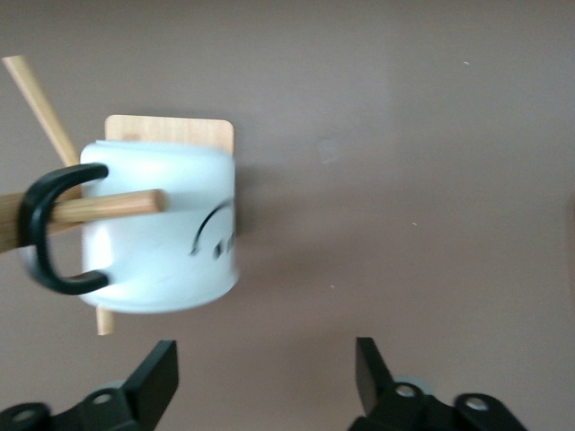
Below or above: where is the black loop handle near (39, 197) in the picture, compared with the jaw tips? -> Above.
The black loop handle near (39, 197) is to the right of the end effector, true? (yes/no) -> No.
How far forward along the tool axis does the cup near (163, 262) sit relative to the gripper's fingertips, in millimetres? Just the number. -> 39
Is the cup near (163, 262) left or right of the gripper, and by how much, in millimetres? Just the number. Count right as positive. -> -63
